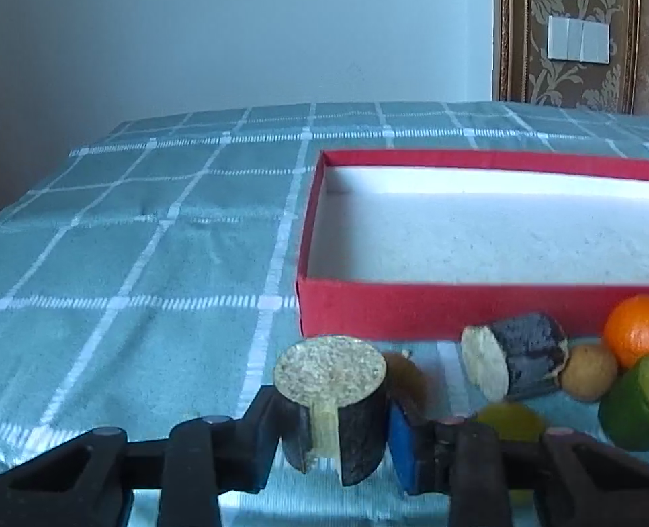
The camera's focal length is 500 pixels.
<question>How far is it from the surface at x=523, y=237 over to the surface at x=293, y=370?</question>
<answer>9.0 inches</answer>
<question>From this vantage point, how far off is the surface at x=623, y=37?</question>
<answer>33.9 inches</answer>
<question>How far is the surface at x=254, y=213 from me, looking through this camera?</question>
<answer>14.3 inches</answer>
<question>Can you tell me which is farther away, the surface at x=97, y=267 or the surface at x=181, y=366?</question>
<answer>The surface at x=97, y=267</answer>
